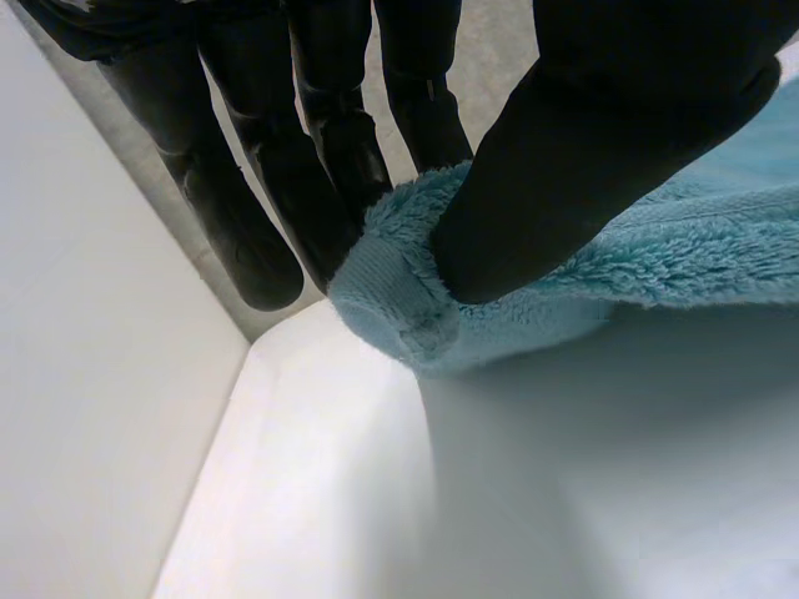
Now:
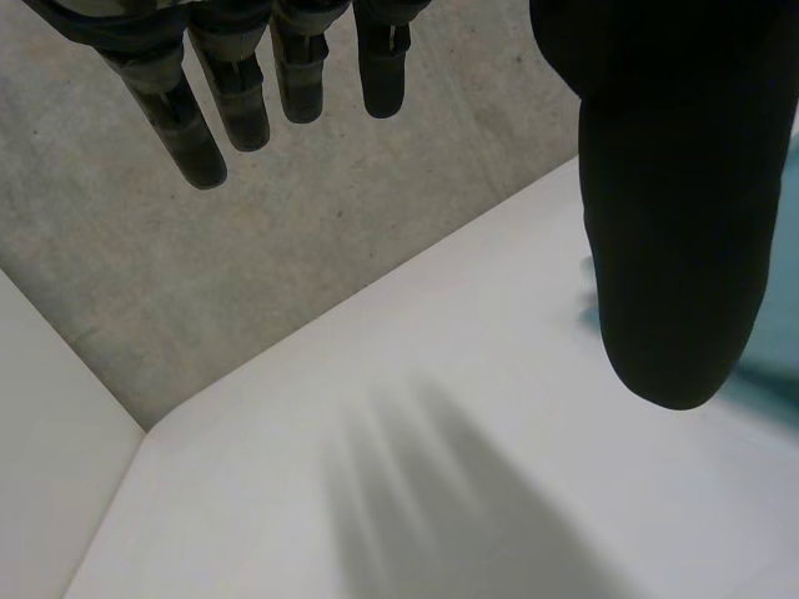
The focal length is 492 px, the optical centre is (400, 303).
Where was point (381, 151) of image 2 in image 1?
[480, 93]
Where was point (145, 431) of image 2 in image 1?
[250, 343]
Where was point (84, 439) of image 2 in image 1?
[206, 342]
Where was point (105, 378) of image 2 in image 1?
[217, 294]
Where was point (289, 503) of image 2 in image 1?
[403, 397]
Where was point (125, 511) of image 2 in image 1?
[245, 402]
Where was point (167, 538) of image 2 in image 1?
[291, 421]
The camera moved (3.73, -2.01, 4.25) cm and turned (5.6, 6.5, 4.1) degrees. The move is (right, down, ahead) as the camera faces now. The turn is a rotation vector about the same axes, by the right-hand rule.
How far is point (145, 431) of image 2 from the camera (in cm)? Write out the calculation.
Match in image 1: (250, 343)
Lens distortion: small
Without the rotation = (250, 343) rotated by (-5.6, -6.5, -4.1) degrees = (189, 408)
Shift in x = 189 - 145 = 44 px
Pixels from centre = 189 - 400 = -211 px
Depth = (focal length * move right - pixels from centre * move ahead) / shift = (492 * 3.73 - (-211) * 4.25) / 44 = (1835.16 - (-896.75)) / 44 = 2731.91 / 44 = 62.1 cm
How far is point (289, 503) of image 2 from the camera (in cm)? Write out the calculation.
Match in image 1: (403, 397)
Lens distortion: small
Without the rotation = (403, 397) rotated by (-5.6, -6.5, -4.1) degrees = (355, 450)
Shift in x = 355 - 289 = 66 px
Pixels from centre = 355 - 400 = -45 px
Depth = (focal length * move right - pixels from centre * move ahead) / shift = (492 * 3.73 - (-45) * 4.25) / 66 = (1835.16 - (-191.25)) / 66 = 2026.41 / 66 = 30.7 cm
